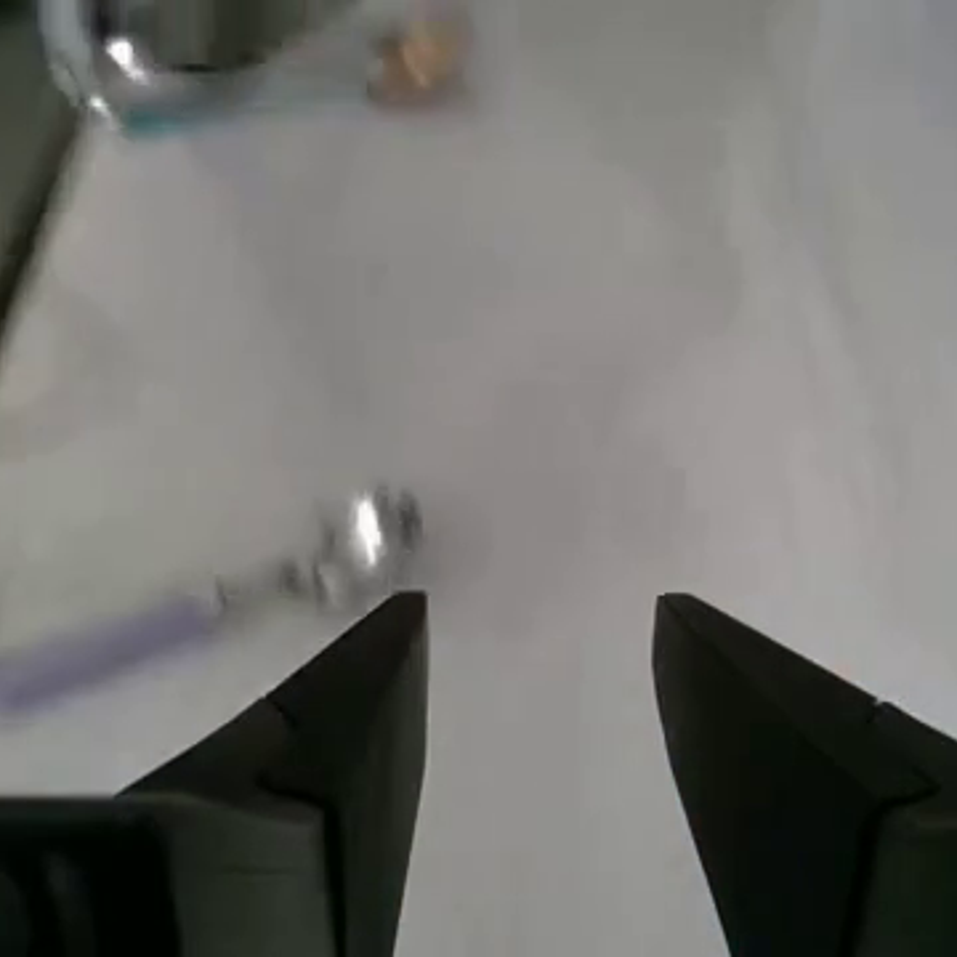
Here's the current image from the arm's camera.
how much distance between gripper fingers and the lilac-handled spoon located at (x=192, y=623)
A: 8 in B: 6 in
A
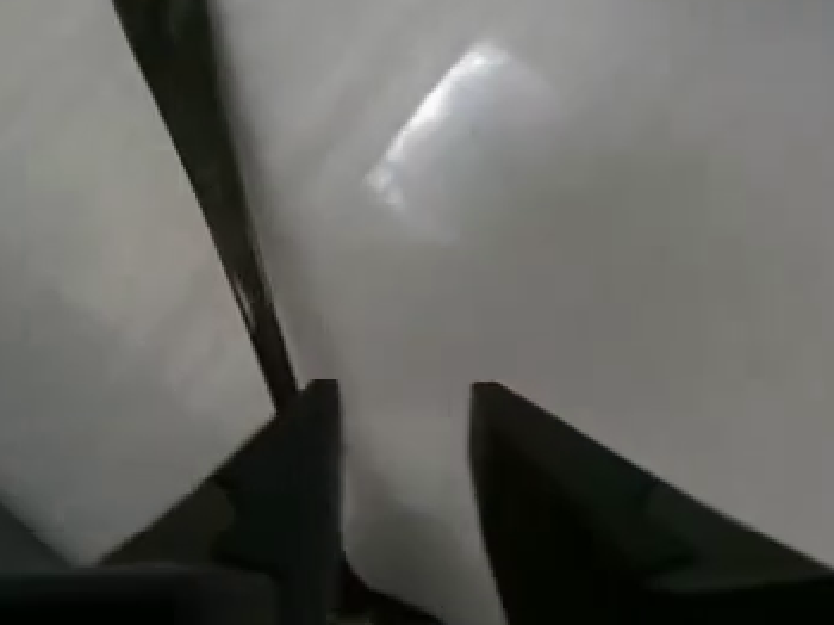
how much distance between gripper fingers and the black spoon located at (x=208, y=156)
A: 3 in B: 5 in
A
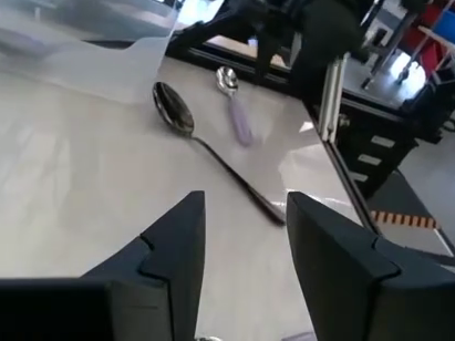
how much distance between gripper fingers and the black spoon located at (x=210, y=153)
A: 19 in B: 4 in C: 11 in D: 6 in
C
